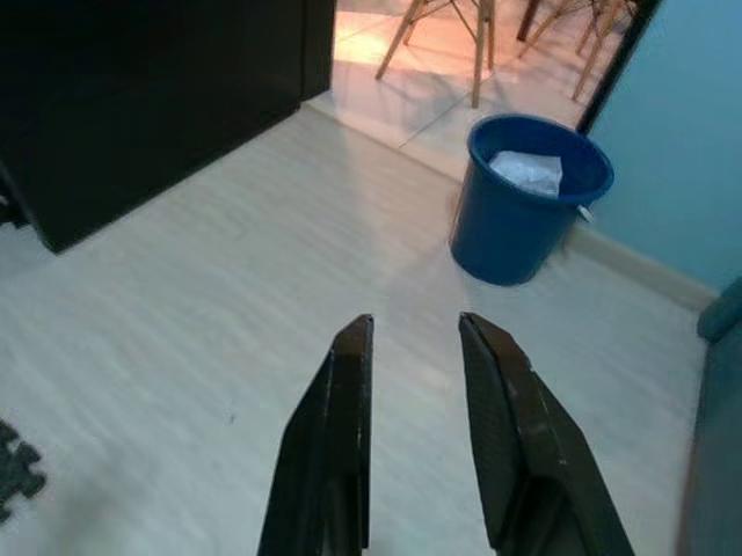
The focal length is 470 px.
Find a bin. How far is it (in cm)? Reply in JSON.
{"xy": [508, 228], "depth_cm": 90.1}
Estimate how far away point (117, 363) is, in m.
0.826
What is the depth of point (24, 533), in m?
0.633
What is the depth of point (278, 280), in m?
0.984
